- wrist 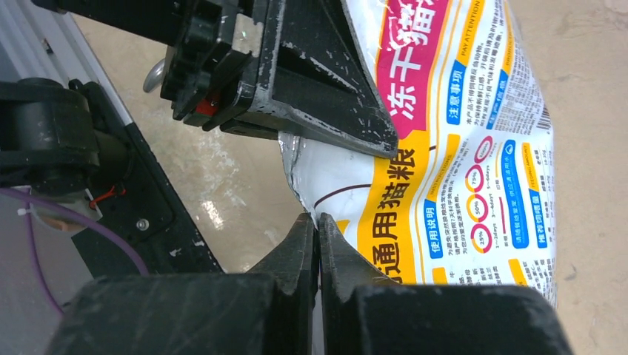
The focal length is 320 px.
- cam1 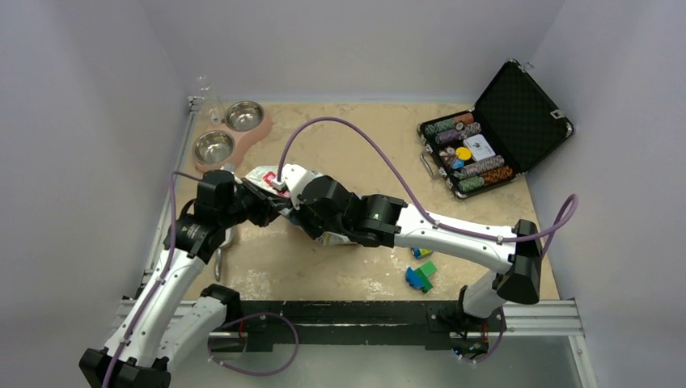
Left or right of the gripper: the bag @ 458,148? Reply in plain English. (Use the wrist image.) Right.
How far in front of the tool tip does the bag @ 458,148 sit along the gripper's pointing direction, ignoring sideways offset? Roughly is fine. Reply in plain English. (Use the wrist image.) I'd say 2 in.
